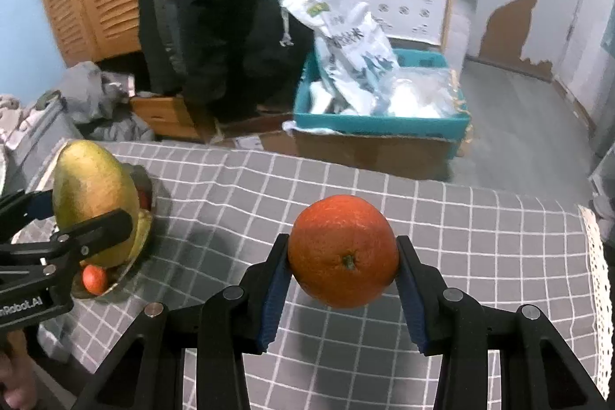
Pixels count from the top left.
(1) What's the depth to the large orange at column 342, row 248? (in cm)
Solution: About 8.6 centimetres
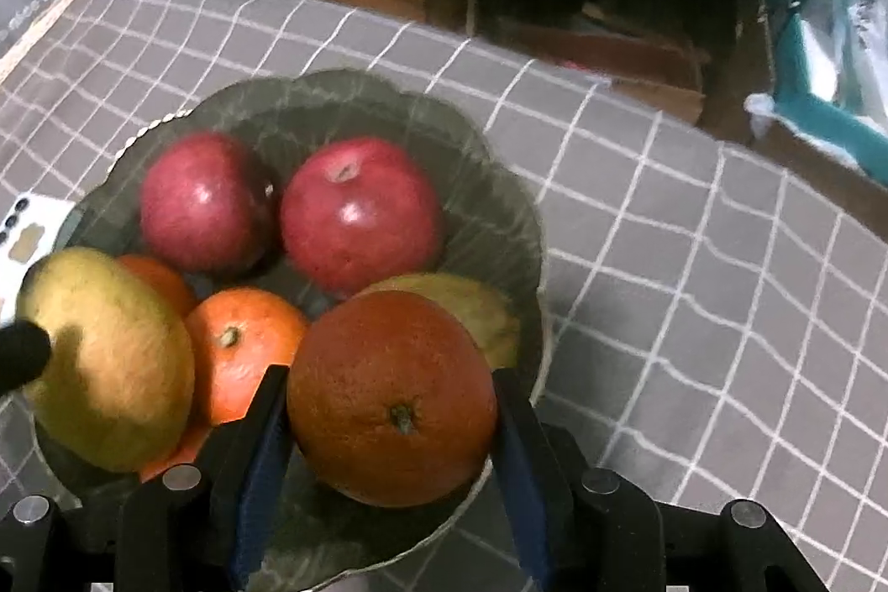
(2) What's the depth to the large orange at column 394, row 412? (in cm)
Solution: About 8.5 centimetres
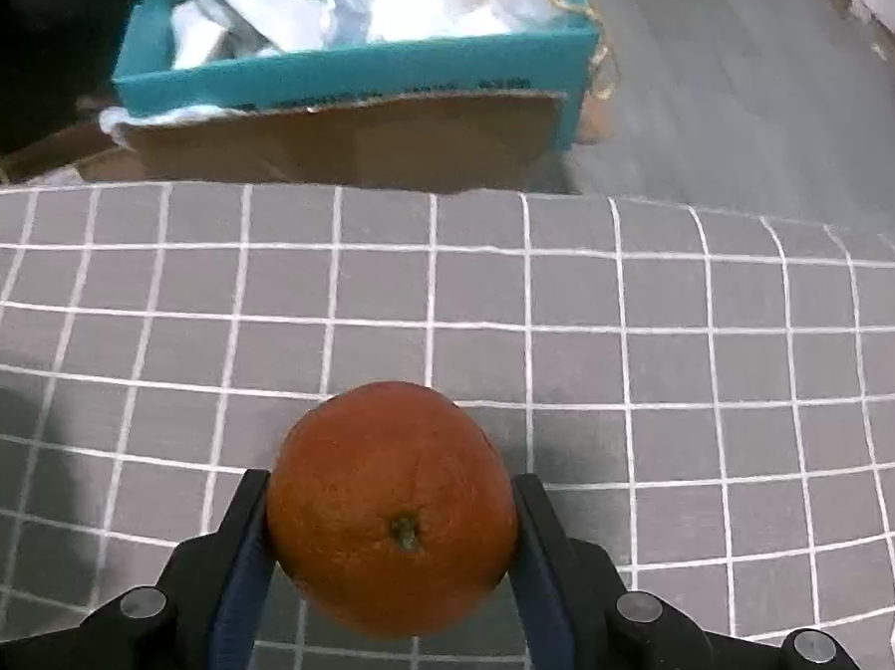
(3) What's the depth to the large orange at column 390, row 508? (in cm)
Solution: About 8.6 centimetres
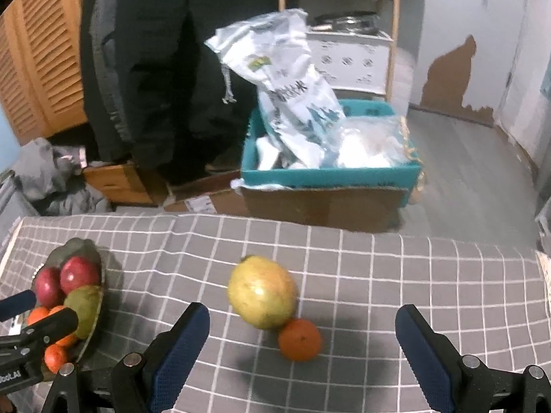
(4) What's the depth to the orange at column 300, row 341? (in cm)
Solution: About 23.6 centimetres
